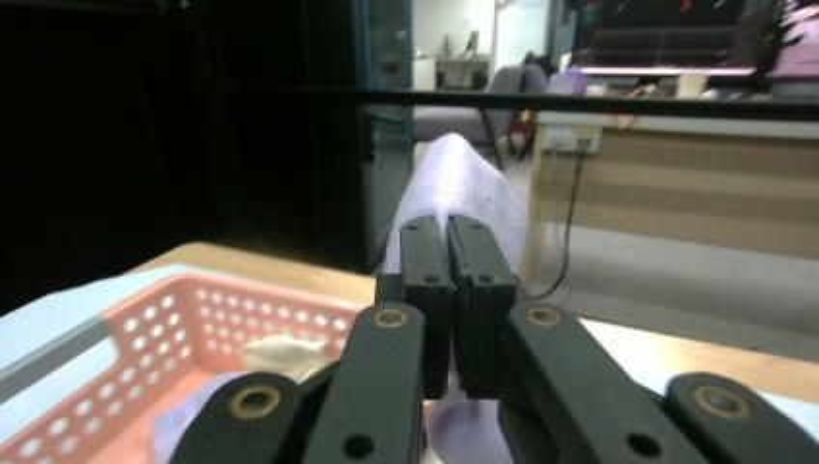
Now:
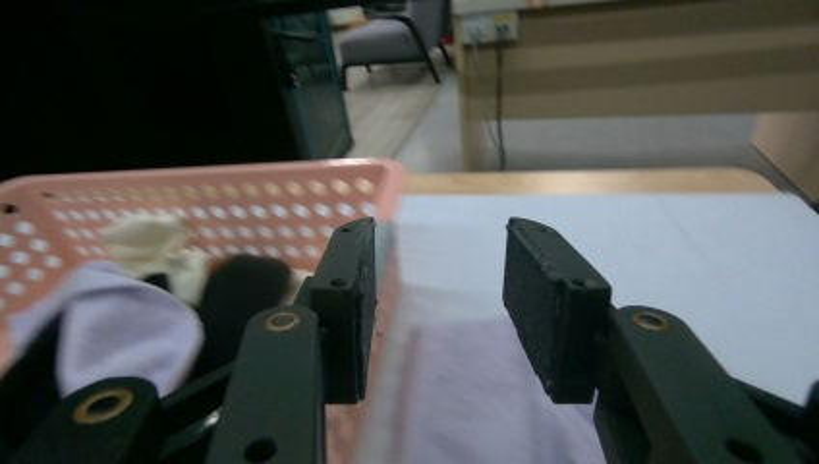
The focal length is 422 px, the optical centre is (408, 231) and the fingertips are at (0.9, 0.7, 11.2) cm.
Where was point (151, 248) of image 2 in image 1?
[287, 363]
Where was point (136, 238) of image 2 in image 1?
[276, 354]
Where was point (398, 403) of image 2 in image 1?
out of view
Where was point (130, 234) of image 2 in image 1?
[272, 349]
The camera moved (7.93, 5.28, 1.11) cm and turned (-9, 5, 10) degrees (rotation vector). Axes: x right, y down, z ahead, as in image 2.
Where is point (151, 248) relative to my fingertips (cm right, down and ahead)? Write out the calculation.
Match in image 1: (287, 363)
Lens distortion: small
Corrected for the turn = (287, 363) rotated by (9, -5, -10) degrees = (271, 317)
Disparity in x = 271 - 151 = 120 px
Pixels from centre = 271 - 408 = -137 px
Depth = (focal length * move right - pixels from centre * move ahead) / disparity = (422 * 7.93 - (-137) * 1.11) / 120 = (3346.46 - (-152.07)) / 120 = 3498.53 / 120 = 29.2 cm
Right of the camera ~ -18.0 cm
Down from the camera ~ 1.2 cm
From the fingertips = (right, down, depth) - fingertips = (-18.0, 1.2, 29.2) - (0.9, 0.7, 11.2) = (-18.9, 0.5, 18.0) cm
Between the fingers? no
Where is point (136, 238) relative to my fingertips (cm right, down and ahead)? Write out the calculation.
Match in image 1: (276, 354)
Lens distortion: small
Corrected for the turn = (276, 354) rotated by (9, -5, -10) degrees = (258, 311)
Disparity in x = 258 - 136 = 122 px
Pixels from centre = 258 - 408 = -150 px
Depth = (focal length * move right - pixels from centre * move ahead) / disparity = (422 * 7.93 - (-150) * 1.11) / 122 = (3346.46 - (-166.5)) / 122 = 3512.96 / 122 = 28.8 cm
Right of the camera ~ -18.8 cm
Down from the camera ~ 0.5 cm
From the fingertips = (right, down, depth) - fingertips = (-18.8, 0.5, 28.8) - (0.9, 0.7, 11.2) = (-19.7, -0.2, 17.6) cm
Between the fingers? no
